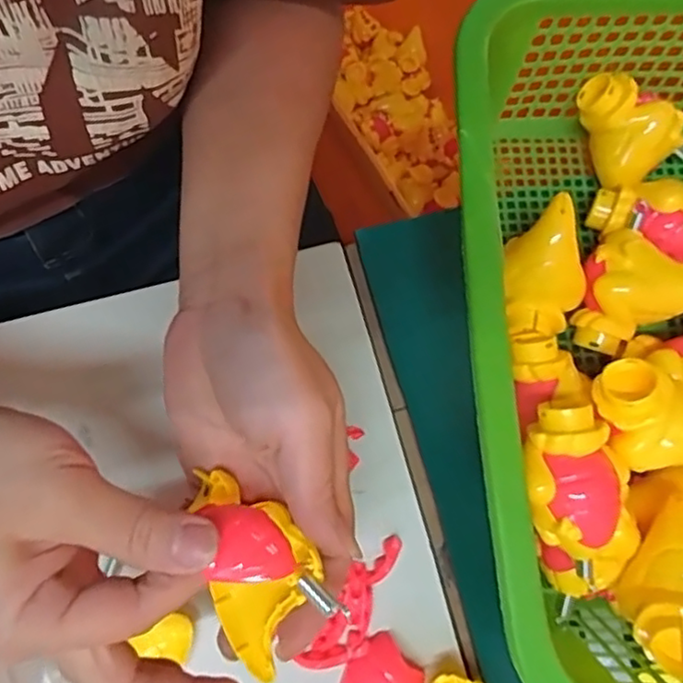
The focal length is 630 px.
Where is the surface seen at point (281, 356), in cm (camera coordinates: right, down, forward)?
(-2.4, 0.4, 23.4)

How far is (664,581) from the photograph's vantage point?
302 mm

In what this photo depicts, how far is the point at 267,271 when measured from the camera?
253mm

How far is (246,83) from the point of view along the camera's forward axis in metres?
0.298

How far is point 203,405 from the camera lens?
25.8 centimetres

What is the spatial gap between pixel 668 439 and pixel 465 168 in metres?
0.156

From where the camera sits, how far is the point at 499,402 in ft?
0.919

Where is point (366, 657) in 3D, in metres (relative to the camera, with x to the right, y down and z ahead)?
(0.010, 0.157, 0.332)

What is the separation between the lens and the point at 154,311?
349 mm

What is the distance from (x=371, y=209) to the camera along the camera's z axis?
1.552ft

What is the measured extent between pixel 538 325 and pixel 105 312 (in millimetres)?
238

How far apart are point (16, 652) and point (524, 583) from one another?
0.619 ft

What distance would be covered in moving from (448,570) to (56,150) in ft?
0.975

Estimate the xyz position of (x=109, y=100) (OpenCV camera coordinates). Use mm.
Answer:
(-107, -110, 270)

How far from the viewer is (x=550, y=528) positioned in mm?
294

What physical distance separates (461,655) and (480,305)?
186mm

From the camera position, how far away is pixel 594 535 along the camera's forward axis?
29.1cm
